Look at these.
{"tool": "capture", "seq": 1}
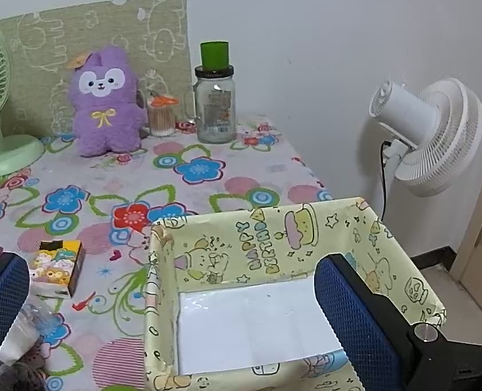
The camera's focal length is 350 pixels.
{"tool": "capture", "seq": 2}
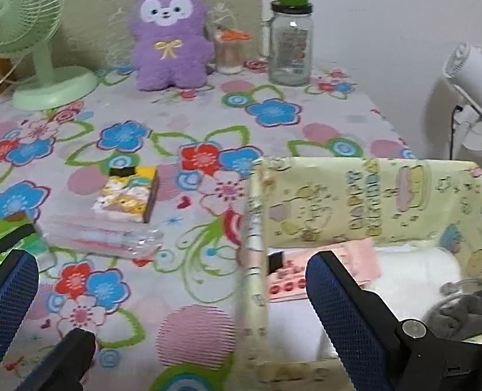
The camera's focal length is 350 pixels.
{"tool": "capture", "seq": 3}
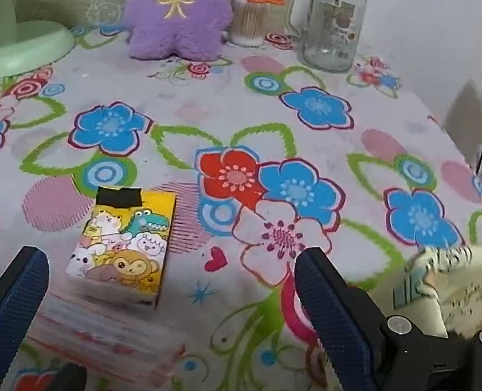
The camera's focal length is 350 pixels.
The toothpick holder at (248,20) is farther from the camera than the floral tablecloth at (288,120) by 0.10 metres.
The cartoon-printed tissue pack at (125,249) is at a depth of 0.18 metres.
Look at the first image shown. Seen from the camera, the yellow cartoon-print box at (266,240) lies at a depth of 0.32 metres.
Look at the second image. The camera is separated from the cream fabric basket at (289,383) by 0.13 metres.
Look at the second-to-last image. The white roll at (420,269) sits 0.24 metres from the camera.
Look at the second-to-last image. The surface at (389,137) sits 0.46 metres from the camera.
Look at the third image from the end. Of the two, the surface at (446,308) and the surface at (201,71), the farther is the surface at (446,308).
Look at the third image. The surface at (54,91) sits 0.33 metres from the camera.
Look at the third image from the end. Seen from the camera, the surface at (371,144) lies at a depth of 0.92 metres.
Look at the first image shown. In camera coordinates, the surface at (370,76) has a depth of 0.82 metres.
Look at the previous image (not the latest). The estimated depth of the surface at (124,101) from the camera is 0.53 metres.
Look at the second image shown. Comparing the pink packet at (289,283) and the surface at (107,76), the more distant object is the surface at (107,76).
